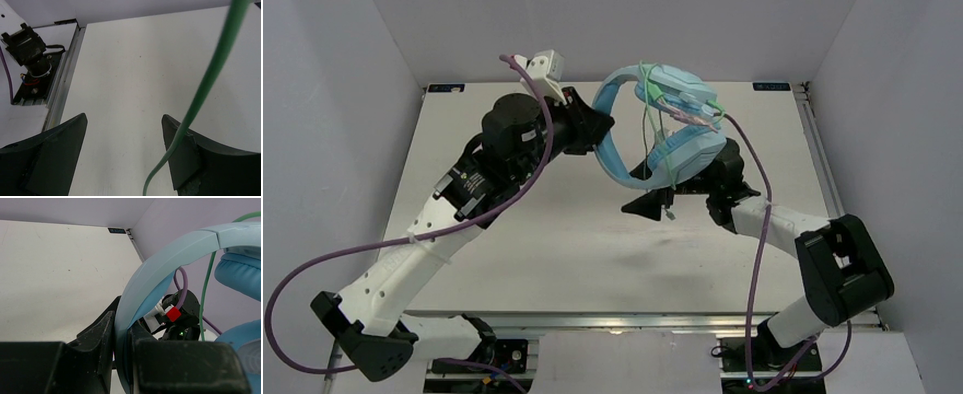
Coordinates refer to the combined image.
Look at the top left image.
the metal rail at column 65, row 81 offset from gripper (L/R):
195mm left
gap fingertips the black arm mount at column 30, row 52:
378mm
the metal rail at column 65, row 81 forward offset from the fingertips along the approach axis:
269mm
